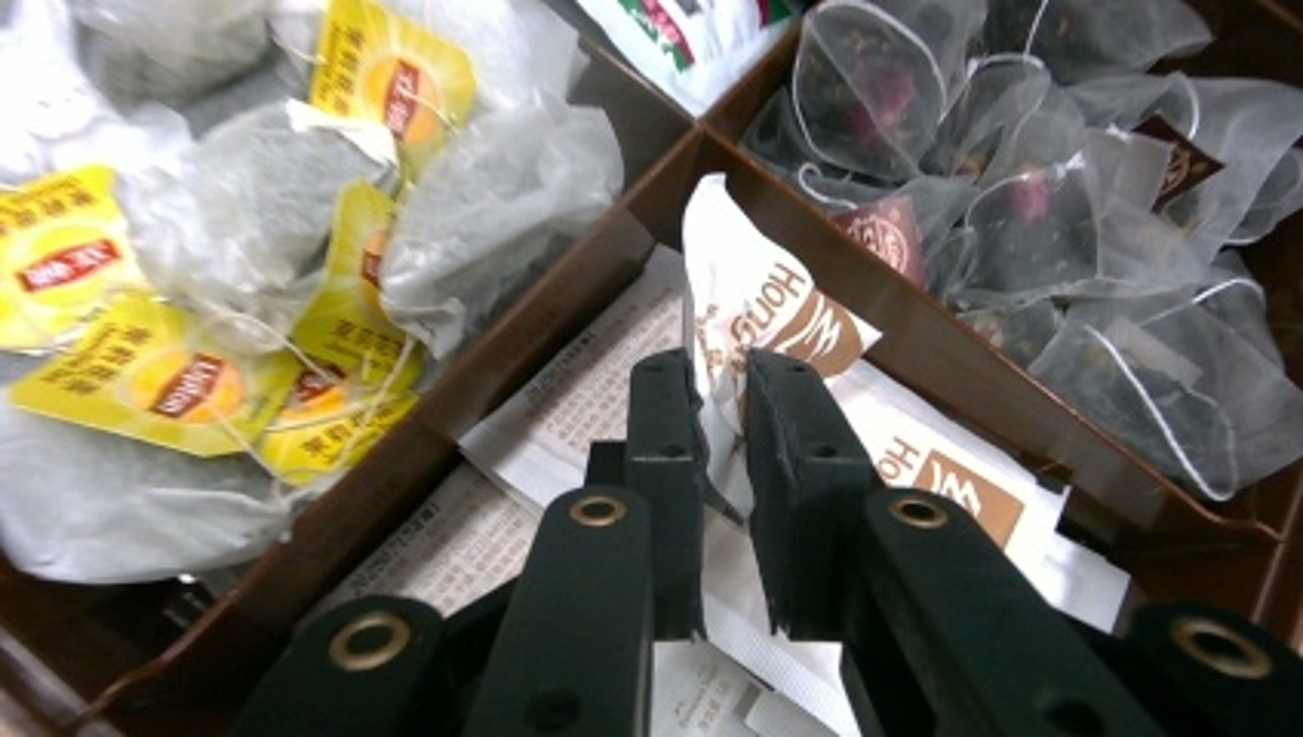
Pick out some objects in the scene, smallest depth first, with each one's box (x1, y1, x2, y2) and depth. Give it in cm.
1. mesh pyramid tea bag: [117, 101, 396, 353]; 10.0 cm
2. tea bag with yellow tag: [0, 166, 144, 353]; 11.5 cm
3. brown divided box: [0, 0, 1303, 734]; 11.7 cm
4. mesh pyramid tea bag: [950, 132, 1208, 307]; 13.5 cm
5. mesh pyramid tea bag: [1029, 295, 1303, 501]; 13.6 cm
6. mesh pyramid tea bag: [790, 0, 983, 181]; 13.7 cm
7. mesh pyramid tea bag: [1192, 249, 1285, 365]; 14.5 cm
8. mesh pyramid tea bag: [1069, 74, 1303, 261]; 14.5 cm
9. mesh pyramid tea bag: [925, 55, 1051, 178]; 15.4 cm

